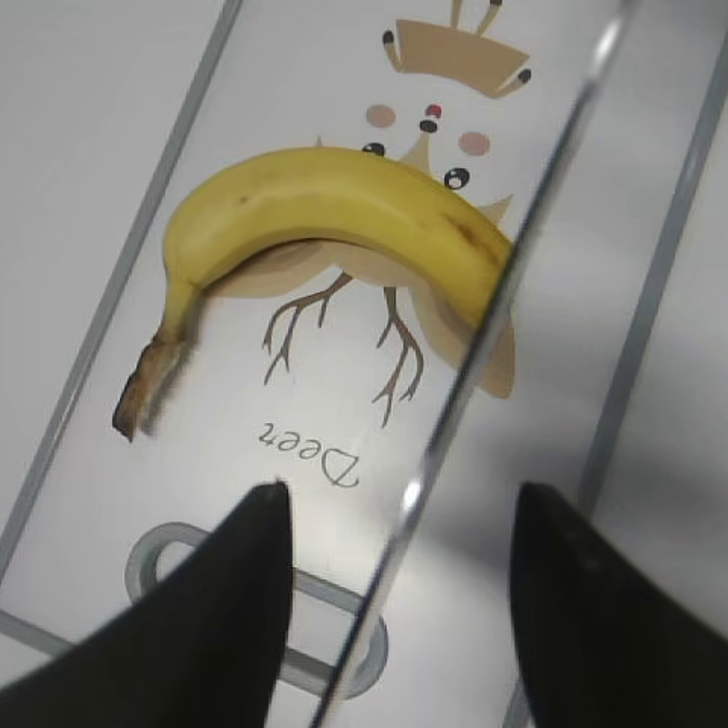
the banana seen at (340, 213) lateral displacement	left 2 centimetres
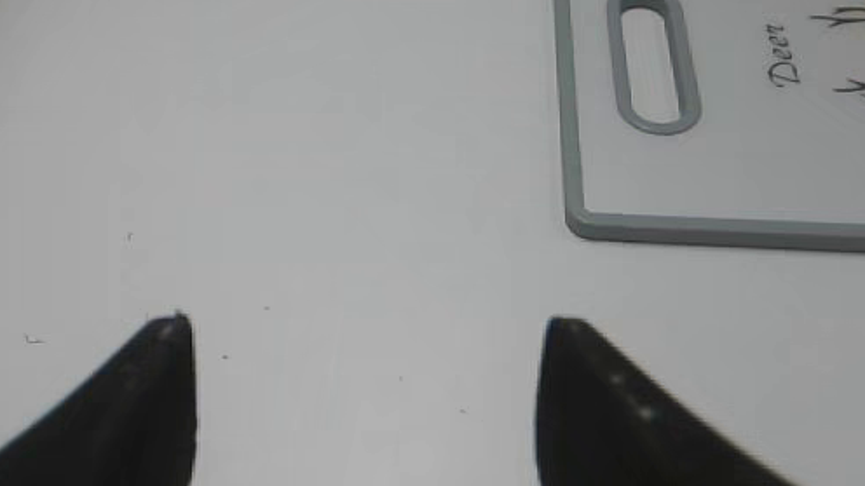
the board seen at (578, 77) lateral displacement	right 12 centimetres
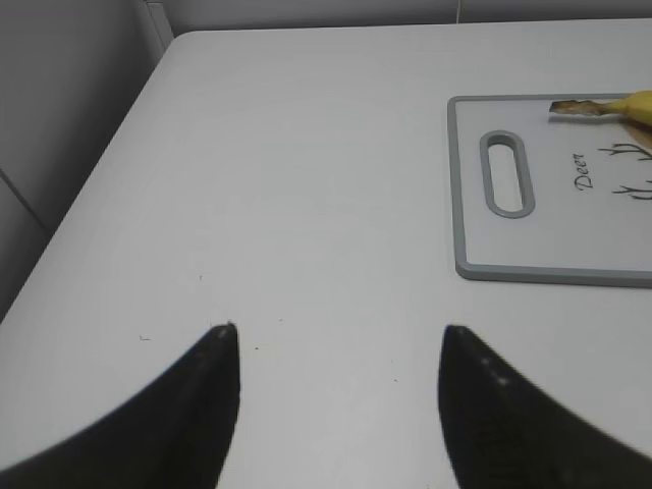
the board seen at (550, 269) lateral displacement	right 17 centimetres
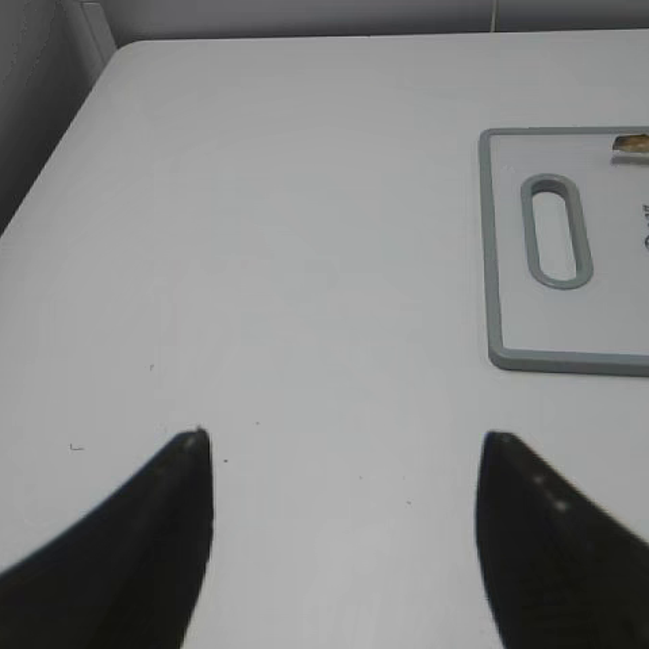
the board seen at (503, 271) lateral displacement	right 11 centimetres
